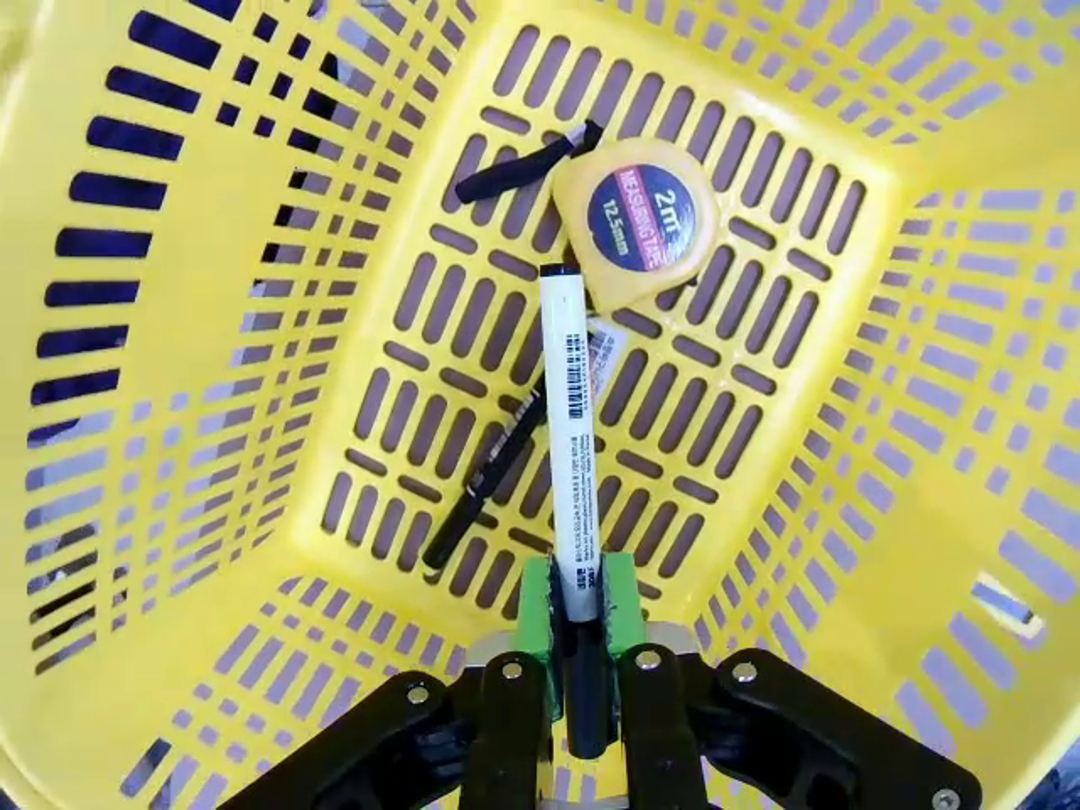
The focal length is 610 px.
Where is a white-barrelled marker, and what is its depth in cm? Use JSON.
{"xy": [564, 321], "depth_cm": 12.7}
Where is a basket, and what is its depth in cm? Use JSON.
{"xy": [272, 345], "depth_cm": 19.9}
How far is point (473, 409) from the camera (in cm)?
26.0
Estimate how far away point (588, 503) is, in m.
0.136
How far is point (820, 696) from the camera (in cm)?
8.7
